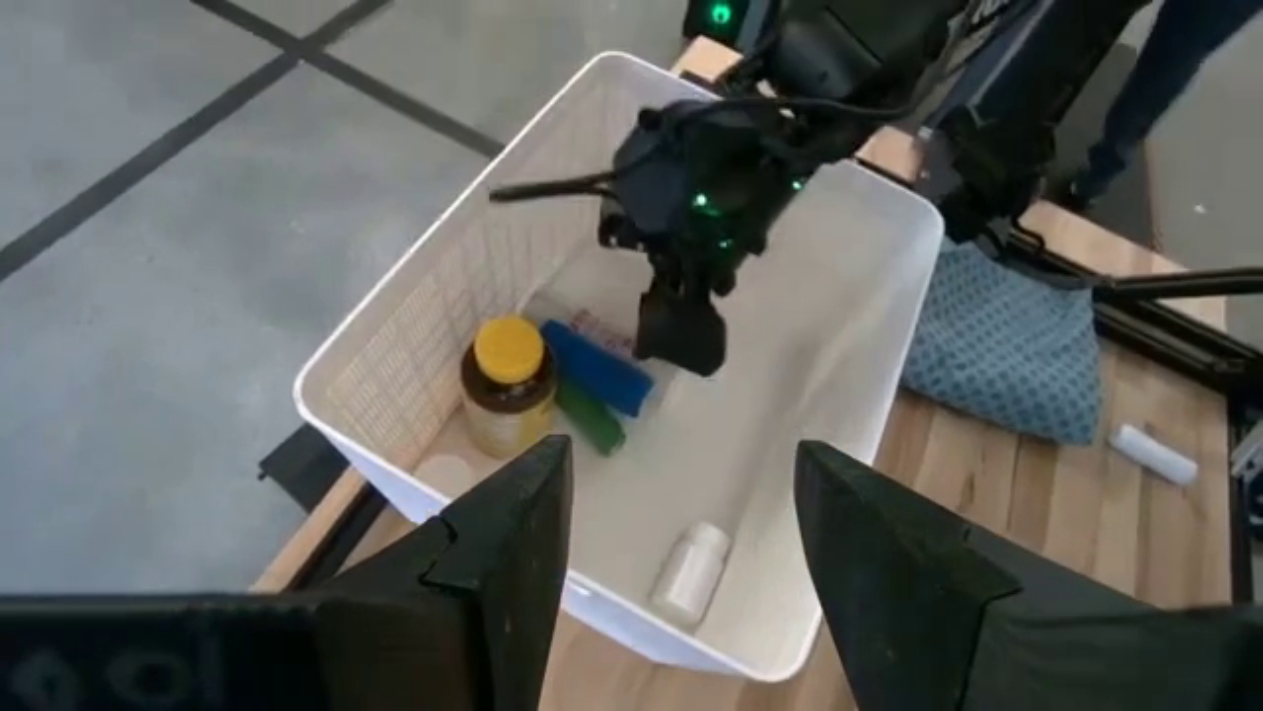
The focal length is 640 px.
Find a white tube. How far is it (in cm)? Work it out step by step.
Pixel: (689, 565)
Endpoints: (667, 560), (717, 583)
Size in the image = sqrt((717 - 667)^2 + (583 - 560)^2) = 55 px
Real size ≈ 4.3 cm
Depth = focal length * real size / size in the image = 640 * 4.3 / 55 = 50.0 cm
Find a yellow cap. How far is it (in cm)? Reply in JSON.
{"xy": [508, 346], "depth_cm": 45.7}
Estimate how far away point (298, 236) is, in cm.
158.3
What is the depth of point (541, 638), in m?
0.08
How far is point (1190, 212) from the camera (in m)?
2.19
